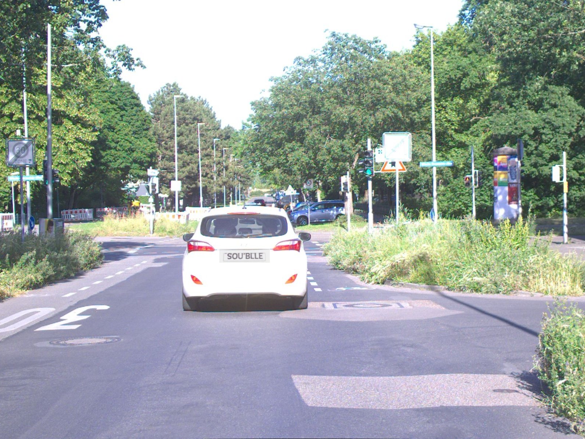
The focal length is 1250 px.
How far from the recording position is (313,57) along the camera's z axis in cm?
7595

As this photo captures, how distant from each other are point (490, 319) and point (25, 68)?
22668 millimetres

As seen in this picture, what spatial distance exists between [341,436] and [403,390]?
197cm

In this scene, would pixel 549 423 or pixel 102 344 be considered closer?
pixel 549 423

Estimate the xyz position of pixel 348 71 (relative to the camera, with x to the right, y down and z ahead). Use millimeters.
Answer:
(3271, -8466, 72355)

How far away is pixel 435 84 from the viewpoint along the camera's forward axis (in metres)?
77.5

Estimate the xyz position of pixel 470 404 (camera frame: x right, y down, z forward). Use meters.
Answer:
(1.31, 1.35, 9.20)

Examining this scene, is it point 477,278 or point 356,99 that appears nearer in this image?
point 477,278

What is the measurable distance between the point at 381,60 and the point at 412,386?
67432 millimetres

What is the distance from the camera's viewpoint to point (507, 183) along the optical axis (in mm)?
69739

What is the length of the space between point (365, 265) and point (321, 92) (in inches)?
1786

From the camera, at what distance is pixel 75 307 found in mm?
19530

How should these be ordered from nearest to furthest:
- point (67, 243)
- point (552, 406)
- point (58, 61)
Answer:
point (552, 406) → point (67, 243) → point (58, 61)

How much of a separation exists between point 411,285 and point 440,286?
117 centimetres

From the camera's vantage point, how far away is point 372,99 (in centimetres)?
7425

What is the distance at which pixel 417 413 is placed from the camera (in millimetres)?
8947

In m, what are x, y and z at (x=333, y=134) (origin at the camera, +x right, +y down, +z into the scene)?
(2.42, -4.97, 73.89)

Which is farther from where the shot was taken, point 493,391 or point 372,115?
point 372,115

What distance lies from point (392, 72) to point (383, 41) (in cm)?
289

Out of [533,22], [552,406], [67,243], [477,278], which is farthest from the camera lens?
[533,22]

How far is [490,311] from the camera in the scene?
17.4 metres

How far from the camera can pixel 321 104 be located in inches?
2959

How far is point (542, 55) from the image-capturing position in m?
44.5
